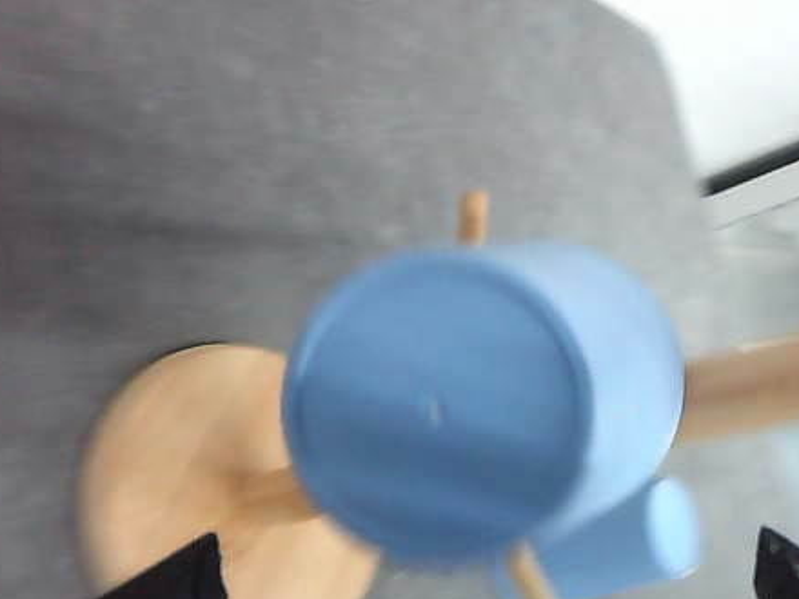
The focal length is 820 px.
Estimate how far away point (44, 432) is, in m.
0.328
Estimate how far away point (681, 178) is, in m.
0.927
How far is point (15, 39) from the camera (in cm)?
35.6
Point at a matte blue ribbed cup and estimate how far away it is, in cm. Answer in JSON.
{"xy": [489, 392], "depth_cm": 14.2}
